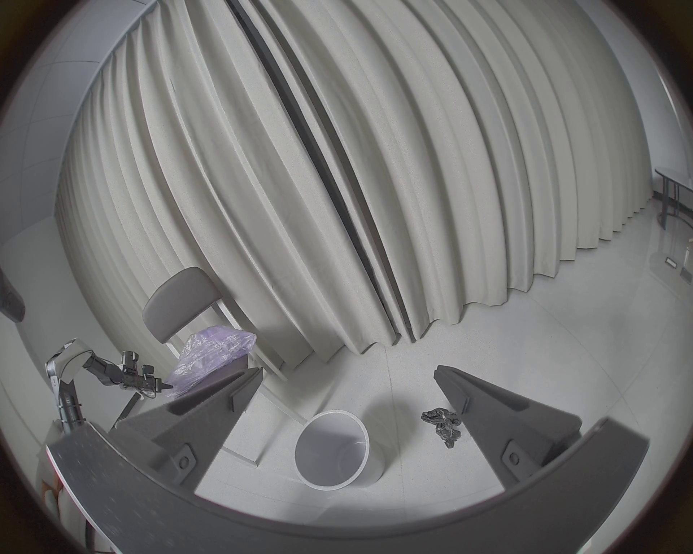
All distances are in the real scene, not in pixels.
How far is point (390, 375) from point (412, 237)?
0.603 m

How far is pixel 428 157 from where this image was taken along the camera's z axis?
1.780 feet

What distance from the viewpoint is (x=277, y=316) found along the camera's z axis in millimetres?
948

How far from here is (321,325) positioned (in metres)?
0.950

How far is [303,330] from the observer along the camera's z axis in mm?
889

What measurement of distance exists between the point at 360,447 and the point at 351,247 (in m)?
0.739

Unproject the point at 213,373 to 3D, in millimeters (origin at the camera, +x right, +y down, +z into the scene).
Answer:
(-455, 328, 514)

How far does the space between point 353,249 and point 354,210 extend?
0.149 meters

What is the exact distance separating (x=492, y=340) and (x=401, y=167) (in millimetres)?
786

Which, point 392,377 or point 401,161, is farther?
point 392,377

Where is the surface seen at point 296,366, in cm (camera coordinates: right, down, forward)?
(-30.1, 54.4, 105.0)

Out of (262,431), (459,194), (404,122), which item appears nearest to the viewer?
(404,122)

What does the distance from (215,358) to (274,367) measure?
47.6cm

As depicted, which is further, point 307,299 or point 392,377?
point 307,299

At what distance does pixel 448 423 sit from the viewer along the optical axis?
387 millimetres

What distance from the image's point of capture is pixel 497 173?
1.738ft

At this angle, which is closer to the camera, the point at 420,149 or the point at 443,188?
the point at 420,149

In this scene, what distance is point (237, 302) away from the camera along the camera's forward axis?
0.832 meters

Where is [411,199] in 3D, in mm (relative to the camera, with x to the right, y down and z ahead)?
(238, -282, 629)

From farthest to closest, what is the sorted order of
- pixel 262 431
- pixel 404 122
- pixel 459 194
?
pixel 262 431 → pixel 459 194 → pixel 404 122

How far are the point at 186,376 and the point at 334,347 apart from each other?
731mm

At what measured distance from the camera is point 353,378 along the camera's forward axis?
2.740 feet

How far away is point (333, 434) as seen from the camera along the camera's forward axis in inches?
20.02
